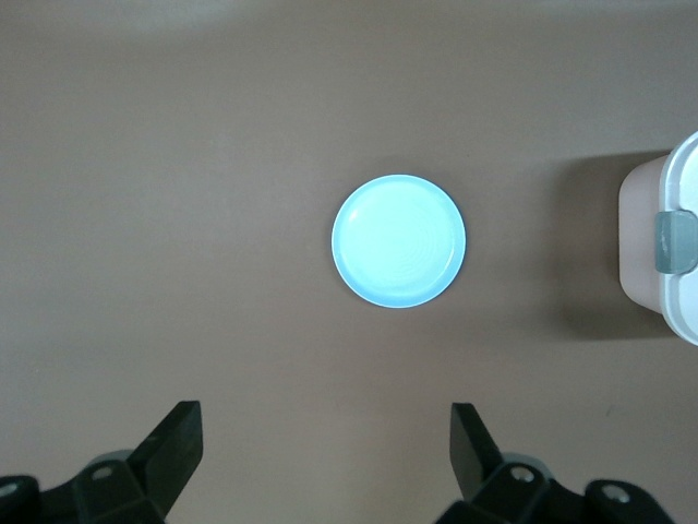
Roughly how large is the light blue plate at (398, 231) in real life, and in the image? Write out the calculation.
Actual size ≈ 18.6 cm
Edges: (332, 241), (465, 241)
Size in pixels = 465 - 332 = 133 px
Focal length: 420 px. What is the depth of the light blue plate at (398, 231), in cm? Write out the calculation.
Distance from the camera = focal length * actual size / size in pixels = 420 * 18.6 / 133 = 58.7 cm
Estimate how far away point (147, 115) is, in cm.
61.3
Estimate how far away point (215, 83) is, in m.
0.601
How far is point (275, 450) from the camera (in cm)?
65.3
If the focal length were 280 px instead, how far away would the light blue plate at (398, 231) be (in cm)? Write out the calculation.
Distance from the camera = focal length * actual size / size in pixels = 280 * 18.6 / 133 = 39.2 cm
